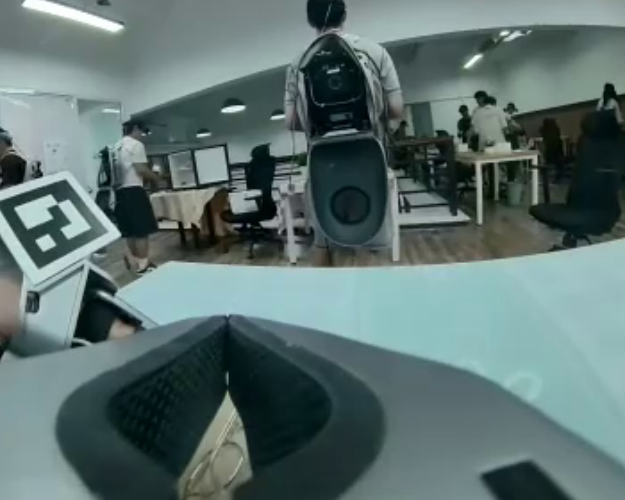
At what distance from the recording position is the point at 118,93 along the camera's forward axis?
3115 mm

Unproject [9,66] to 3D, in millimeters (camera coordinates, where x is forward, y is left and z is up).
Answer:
(1375, 3480, 2039)

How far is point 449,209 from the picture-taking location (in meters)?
3.304

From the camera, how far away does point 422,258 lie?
2351 mm

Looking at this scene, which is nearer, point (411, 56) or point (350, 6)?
point (350, 6)

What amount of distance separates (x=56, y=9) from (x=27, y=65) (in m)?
1.274

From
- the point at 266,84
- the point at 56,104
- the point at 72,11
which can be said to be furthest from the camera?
the point at 266,84

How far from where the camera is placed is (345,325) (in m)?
0.409

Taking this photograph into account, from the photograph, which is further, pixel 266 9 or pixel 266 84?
pixel 266 84

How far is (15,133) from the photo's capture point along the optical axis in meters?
1.691

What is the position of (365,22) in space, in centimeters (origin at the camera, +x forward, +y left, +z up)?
(252.6, -78.9, 253.3)

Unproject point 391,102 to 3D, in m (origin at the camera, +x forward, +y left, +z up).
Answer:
(1.056, -0.364, 0.593)

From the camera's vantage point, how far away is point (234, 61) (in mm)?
2911

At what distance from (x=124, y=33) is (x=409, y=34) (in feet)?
14.242

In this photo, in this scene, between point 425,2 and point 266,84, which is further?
point 266,84

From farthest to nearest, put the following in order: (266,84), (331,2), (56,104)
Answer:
(266,84)
(56,104)
(331,2)

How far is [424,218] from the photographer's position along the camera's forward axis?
3.162 metres

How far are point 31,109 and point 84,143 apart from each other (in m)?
0.939

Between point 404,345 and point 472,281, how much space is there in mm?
212

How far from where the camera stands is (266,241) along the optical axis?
10.314 feet

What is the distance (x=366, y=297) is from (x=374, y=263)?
1.933m

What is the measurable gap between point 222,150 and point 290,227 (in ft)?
3.900

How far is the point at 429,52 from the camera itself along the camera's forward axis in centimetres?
488.5
